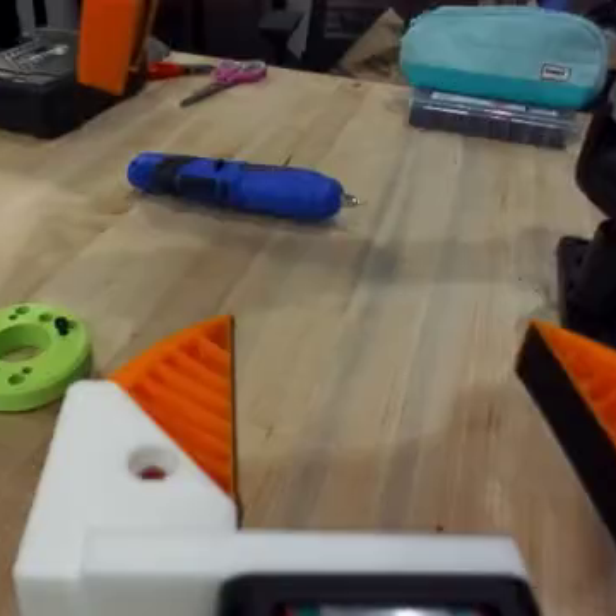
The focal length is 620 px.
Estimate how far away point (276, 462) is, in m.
0.356
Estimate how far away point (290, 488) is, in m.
0.342
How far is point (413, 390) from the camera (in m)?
0.406
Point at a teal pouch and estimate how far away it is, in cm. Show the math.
Pixel: (521, 53)
Endpoints: (404, 36), (606, 67)
Size in the image = sqrt((606 - 404)^2 + (67 - 36)^2) = 204 px
Physical size: about 23.2 cm
Distance from the camera = focal length * physical size / size in the image = 620 * 23.2 / 204 = 70.5 cm
